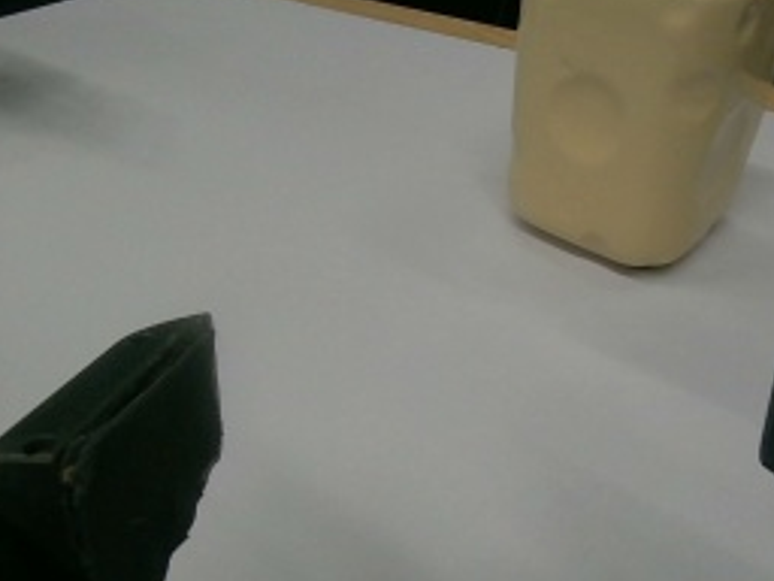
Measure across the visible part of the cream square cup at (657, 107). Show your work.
True span ≈ 9.7 cm
Endpoints: (514, 99), (761, 114)
Span in pixels = √((761 - 514)² + (114 - 99)²) = 247 px
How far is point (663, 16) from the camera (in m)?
0.204
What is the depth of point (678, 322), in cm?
24.9
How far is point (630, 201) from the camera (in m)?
0.247
